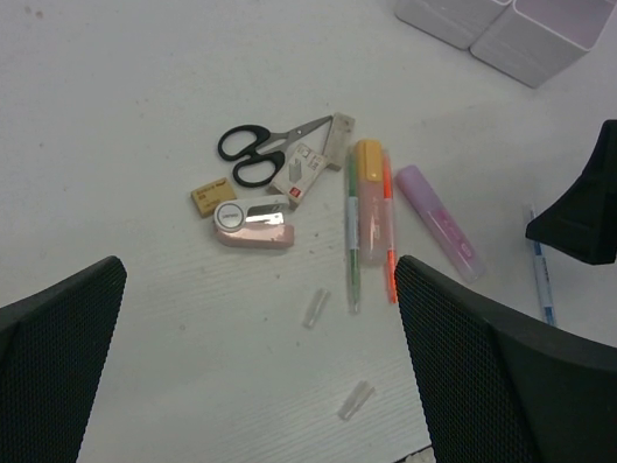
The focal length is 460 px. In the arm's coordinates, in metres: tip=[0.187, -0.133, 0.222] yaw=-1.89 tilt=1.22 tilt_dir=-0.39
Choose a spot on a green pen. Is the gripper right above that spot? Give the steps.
Green pen: pixel (353, 232)
Going straight down, the gripper lands at: (214, 348)
Gap right in the picture ≈ 0.114 m
Gap up in the picture ≈ 0.097 m
Picture right, in the arm's axes = (cos(yaw), sin(yaw)) = (cos(-1.89), sin(-1.89)) = (-0.314, -0.949)
Picture up, in the arm's axes = (-sin(yaw), cos(yaw)) = (0.949, -0.314)
Move = gap right * picture right + gap up * picture up = 0.114 * (-0.314, -0.949) + 0.097 * (0.949, -0.314) = (0.056, -0.139) m
Goal = tip + move = (0.187, -0.133) + (0.056, -0.139) = (0.243, -0.272) m
Length of the move = sqrt(0.056^2 + (-0.139)^2) = 0.150 m
Lined up (within 0.02 m)? 0.150 >= 0.02, so no
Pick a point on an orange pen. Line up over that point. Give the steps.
Orange pen: pixel (390, 222)
Going straight down, the gripper lands at: (214, 348)
Gap right in the picture ≈ 0.149 m
Gap up in the picture ≈ 0.108 m
Picture right, in the arm's axes = (cos(yaw), sin(yaw)) = (cos(-1.89), sin(-1.89)) = (-0.314, -0.949)
Picture up, in the arm's axes = (-sin(yaw), cos(yaw)) = (0.949, -0.314)
Move = gap right * picture right + gap up * picture up = 0.149 * (-0.314, -0.949) + 0.108 * (0.949, -0.314) = (0.056, -0.175) m
Goal = tip + move = (0.187, -0.133) + (0.056, -0.175) = (0.243, -0.308) m
Length of the move = sqrt(0.056^2 + (-0.175)^2) = 0.184 m
Lined up before moving (within 0.02 m)? 0.184 >= 0.02, so no
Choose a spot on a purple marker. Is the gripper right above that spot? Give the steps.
Purple marker: pixel (415, 187)
Going straight down, the gripper lands at: (214, 348)
Gap right in the picture ≈ 0.174 m
Gap up in the picture ≈ 0.141 m
Picture right, in the arm's axes = (cos(yaw), sin(yaw)) = (cos(-1.89), sin(-1.89)) = (-0.314, -0.949)
Picture up, in the arm's axes = (-sin(yaw), cos(yaw)) = (0.949, -0.314)
Move = gap right * picture right + gap up * picture up = 0.174 * (-0.314, -0.949) + 0.141 * (0.949, -0.314) = (0.079, -0.209) m
Goal = tip + move = (0.187, -0.133) + (0.079, -0.209) = (0.266, -0.342) m
Length of the move = sqrt(0.079^2 + (-0.209)^2) = 0.223 m
Lined up (within 0.02 m)? 0.223 >= 0.02, so no
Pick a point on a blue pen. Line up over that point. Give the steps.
Blue pen: pixel (540, 261)
Going straight down, the gripper lands at: (214, 348)
Gap right in the picture ≈ 0.305 m
Gap up in the picture ≈ 0.082 m
Picture right, in the arm's axes = (cos(yaw), sin(yaw)) = (cos(-1.89), sin(-1.89)) = (-0.314, -0.949)
Picture up, in the arm's axes = (-sin(yaw), cos(yaw)) = (0.949, -0.314)
Move = gap right * picture right + gap up * picture up = 0.305 * (-0.314, -0.949) + 0.082 * (0.949, -0.314) = (-0.018, -0.315) m
Goal = tip + move = (0.187, -0.133) + (-0.018, -0.315) = (0.169, -0.448) m
Length of the move = sqrt((-0.018)^2 + (-0.315)^2) = 0.316 m
Lined up before moving (within 0.02 m)? 0.316 >= 0.02, so no
